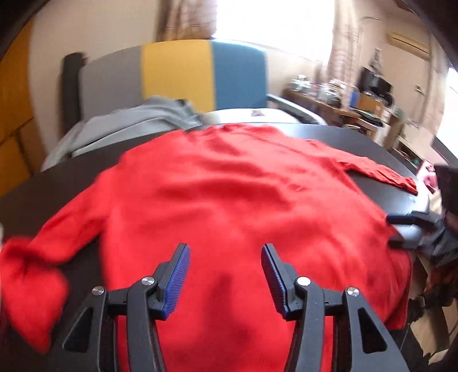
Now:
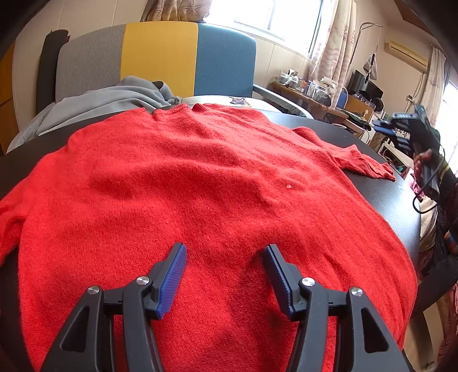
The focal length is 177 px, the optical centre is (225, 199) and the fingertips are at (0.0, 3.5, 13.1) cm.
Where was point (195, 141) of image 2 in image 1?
[228, 158]
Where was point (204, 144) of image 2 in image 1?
[236, 161]
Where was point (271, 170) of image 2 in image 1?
[286, 177]
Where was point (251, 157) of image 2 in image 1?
[271, 169]
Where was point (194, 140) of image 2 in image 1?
[228, 157]
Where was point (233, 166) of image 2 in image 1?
[259, 175]
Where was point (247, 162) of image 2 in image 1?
[268, 174]
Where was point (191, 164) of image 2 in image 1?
[229, 176]
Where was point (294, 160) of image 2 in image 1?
[304, 168]
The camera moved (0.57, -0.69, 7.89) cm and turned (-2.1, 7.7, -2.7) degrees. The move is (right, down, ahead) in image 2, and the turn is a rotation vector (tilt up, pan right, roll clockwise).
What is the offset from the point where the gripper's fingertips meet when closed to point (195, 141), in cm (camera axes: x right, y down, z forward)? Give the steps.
In image 1: (228, 158)
Lens distortion: too large to triangulate
Depth by eye ~ 20.2 cm
Right of the camera ~ -3.6 cm
Down from the camera ~ -7.0 cm
From the fingertips = (right, down, depth) - fingertips = (-3.6, -7.0, 20.2) - (0.0, 3.5, 13.1) = (-3.6, -10.5, 7.1) cm
Would closing now pinch that exact spot? no
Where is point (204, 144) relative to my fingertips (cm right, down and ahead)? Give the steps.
In image 1: (236, 161)
Lens distortion: small
Without the rotation = (236, 161) rotated by (2.1, -7.7, 2.7) degrees = (214, 154)
Shift in x = 214 - 204 = 10 px
Pixels from centre = 214 - 225 = -11 px
Depth = (focal length * move right - pixels from centre * move ahead) / shift = (177 * 0.57 - (-11) * 7.89) / 10 = (100.89 - (-86.79)) / 10 = 187.68 / 10 = 18.8 cm
Right of the camera ~ -2.3 cm
Down from the camera ~ -6.1 cm
From the fingertips = (right, down, depth) - fingertips = (-2.3, -6.1, 18.8) - (0.0, 3.5, 13.1) = (-2.3, -9.6, 5.7) cm
Would closing now pinch that exact spot? no
